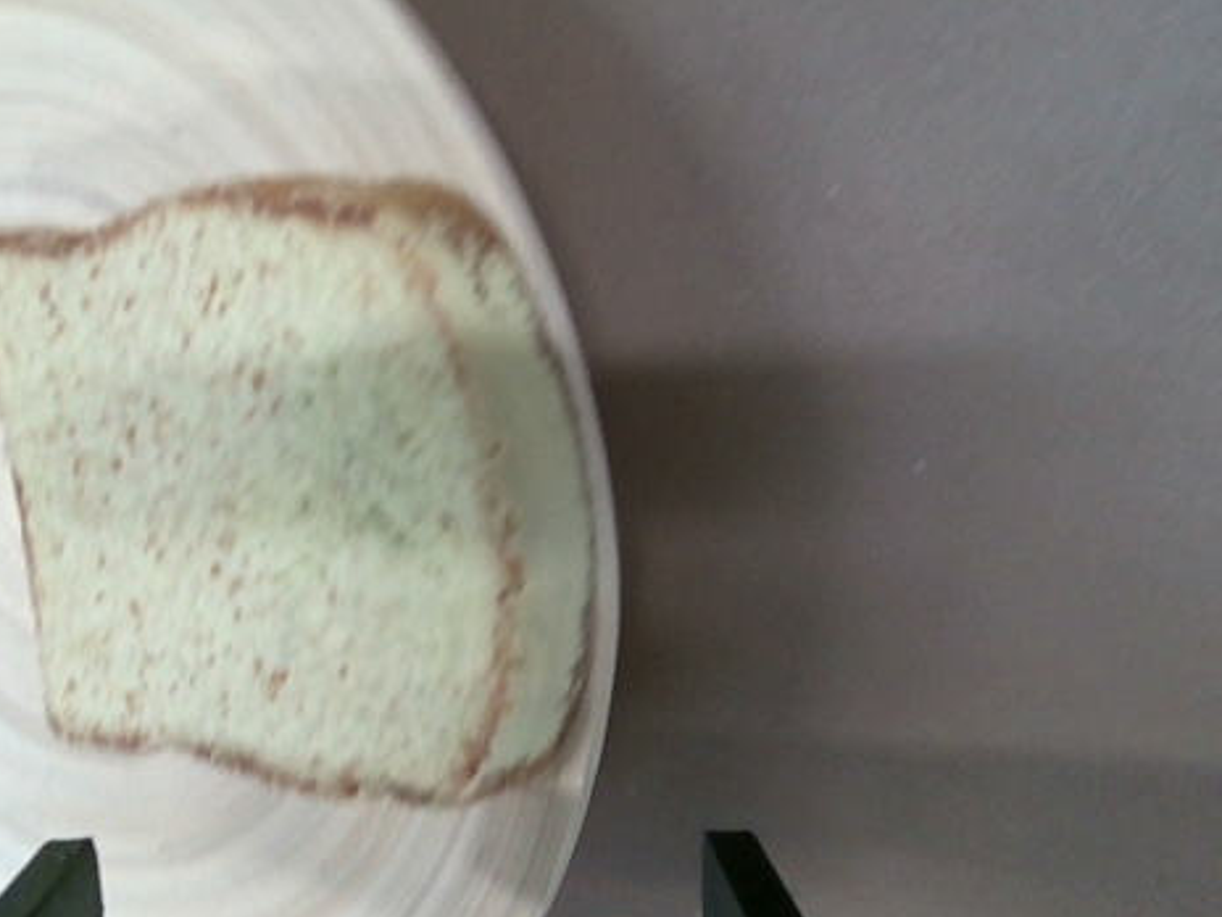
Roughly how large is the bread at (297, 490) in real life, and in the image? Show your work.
Physical span ≈ 11.8 cm
Opposite edges: (242, 182), (351, 792)
Apparent span = √((351 - 242)² + (792 - 182)²) = 620 px
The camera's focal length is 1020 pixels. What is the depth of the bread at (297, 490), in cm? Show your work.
Distance from the camera = focal length × physical span / apparent span = 1020 × 11.8 / 620 = 19.4 cm
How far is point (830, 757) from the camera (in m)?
0.186
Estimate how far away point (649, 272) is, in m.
0.183
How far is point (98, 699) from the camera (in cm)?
22.9
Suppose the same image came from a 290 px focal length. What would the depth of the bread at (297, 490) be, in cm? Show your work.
Distance from the camera = focal length × physical span / apparent span = 290 × 11.8 / 620 = 5.5 cm
